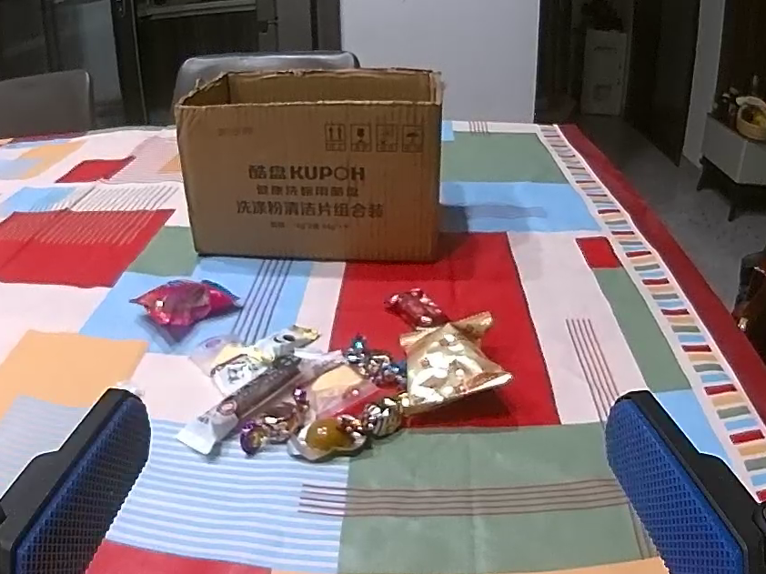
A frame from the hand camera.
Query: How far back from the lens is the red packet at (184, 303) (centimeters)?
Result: 42.7 cm
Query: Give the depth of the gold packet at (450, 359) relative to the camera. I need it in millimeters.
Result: 345 mm
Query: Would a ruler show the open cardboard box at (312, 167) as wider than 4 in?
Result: yep
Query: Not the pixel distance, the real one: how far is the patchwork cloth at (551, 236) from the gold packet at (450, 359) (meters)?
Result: 0.261 m
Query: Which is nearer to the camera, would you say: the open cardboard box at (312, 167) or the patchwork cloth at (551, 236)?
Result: the open cardboard box
